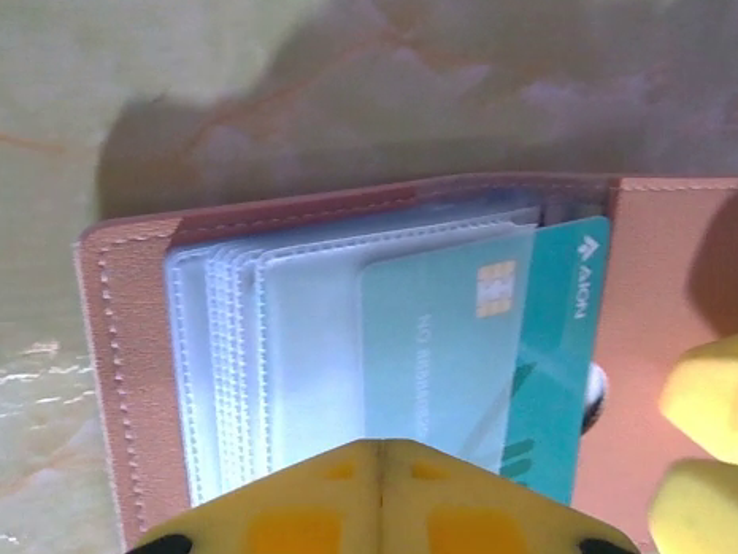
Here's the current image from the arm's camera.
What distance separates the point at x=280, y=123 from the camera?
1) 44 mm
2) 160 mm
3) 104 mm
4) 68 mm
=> 3)
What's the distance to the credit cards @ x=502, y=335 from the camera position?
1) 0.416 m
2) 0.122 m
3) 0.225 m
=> 2)
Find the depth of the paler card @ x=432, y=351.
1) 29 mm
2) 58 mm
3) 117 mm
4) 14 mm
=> 3)
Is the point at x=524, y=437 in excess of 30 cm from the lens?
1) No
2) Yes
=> 1)
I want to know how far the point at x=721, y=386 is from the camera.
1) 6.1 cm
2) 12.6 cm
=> 2)
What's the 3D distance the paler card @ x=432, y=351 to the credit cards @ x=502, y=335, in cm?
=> 1.5 cm
